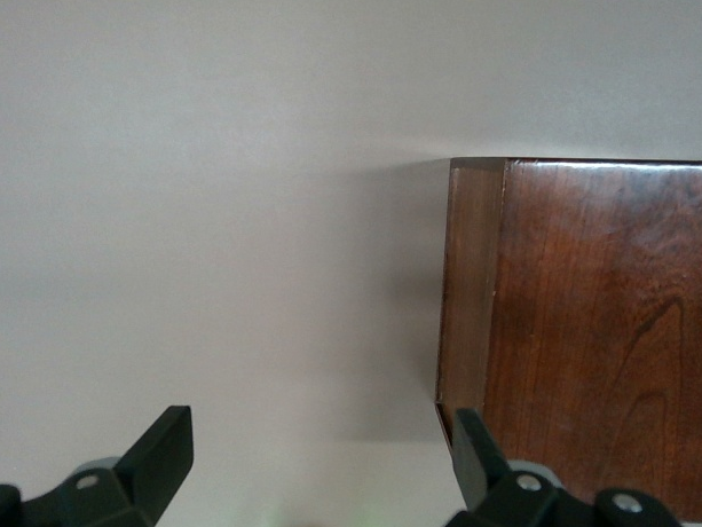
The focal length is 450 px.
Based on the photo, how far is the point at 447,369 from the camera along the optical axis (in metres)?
0.566

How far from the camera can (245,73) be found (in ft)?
1.779

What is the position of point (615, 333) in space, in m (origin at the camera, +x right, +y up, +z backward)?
(0.233, -0.062, -0.388)

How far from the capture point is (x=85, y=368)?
2.072 ft

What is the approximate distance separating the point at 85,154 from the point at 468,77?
494 millimetres

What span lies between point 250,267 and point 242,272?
0.042 feet

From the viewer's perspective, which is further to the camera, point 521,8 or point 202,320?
point 202,320

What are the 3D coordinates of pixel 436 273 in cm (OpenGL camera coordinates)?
(11.5, -1.3, -59.6)

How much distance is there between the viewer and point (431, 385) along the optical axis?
24.91 inches

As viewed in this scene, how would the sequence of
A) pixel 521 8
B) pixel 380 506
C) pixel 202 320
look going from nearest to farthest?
pixel 521 8 → pixel 202 320 → pixel 380 506

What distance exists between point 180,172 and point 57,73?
0.186 m

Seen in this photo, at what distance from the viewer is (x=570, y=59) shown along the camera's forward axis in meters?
0.535

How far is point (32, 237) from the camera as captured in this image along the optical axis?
1.935 feet

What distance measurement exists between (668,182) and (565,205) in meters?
0.084

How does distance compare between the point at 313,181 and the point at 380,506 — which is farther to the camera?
the point at 380,506

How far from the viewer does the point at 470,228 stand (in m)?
0.467

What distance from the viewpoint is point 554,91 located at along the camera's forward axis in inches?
21.40

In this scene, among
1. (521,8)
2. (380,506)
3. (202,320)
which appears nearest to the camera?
(521,8)

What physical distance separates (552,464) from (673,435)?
11.4cm

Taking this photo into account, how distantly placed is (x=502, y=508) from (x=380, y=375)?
1.787 ft

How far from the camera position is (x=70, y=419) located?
65.0 cm

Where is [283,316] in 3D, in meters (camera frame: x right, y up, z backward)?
(-0.093, -0.073, -0.612)
